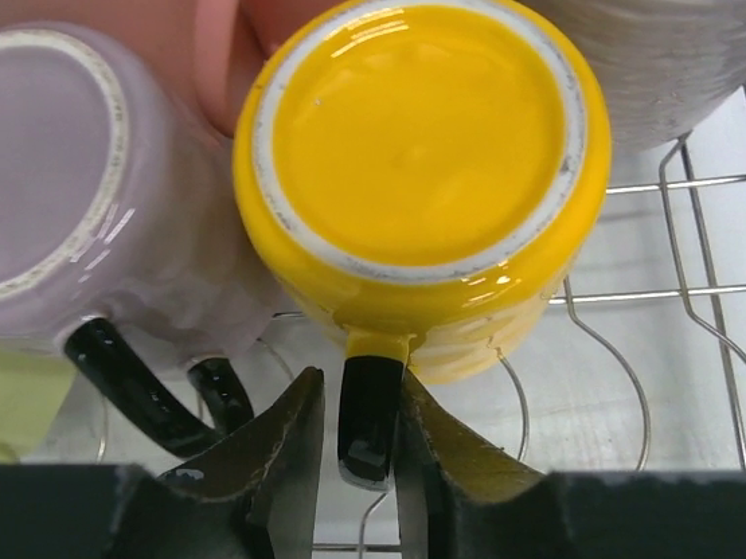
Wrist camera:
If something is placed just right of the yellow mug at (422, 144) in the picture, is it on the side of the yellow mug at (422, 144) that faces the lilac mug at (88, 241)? No.
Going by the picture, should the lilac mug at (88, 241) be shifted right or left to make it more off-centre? Left.
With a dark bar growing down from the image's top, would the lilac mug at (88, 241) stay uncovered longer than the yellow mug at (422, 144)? Yes.
